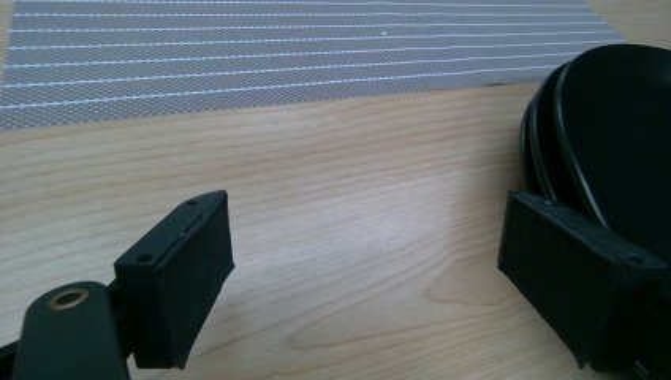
Give me the range from the camera to the surface at column 182, row 198. I need it in centimetres. No need to be exact. Leave out the unit.
Answer: 14
How far off is the surface at column 168, row 328 from whoever took this picture, in centimetres? No need to be exact. Leave out the unit.
Answer: 6
What's the depth of the surface at column 296, row 257 in this frame, in centimetres? No need to be exact. Leave out the unit.
Answer: 14
Compute the depth of the surface at column 253, row 41 in camera coordinates. I need it in centimetres. No need to be exact. Leave out the unit.
Answer: 20
Give an estimate of the distance between the surface at column 296, row 257 and the surface at column 291, row 157. I need it in centimetres. No need to be exact. Leave out the unit.
Answer: 5
